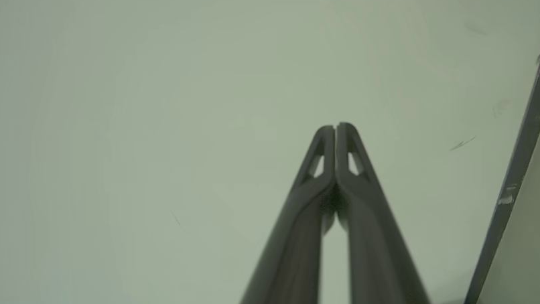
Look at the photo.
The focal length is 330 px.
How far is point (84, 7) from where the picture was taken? 49.9 centimetres
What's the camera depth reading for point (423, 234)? 83.5 centimetres
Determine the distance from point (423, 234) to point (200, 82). 66.2 centimetres
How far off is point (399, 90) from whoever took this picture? 56.9 centimetres
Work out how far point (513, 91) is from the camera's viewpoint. 56.0 centimetres
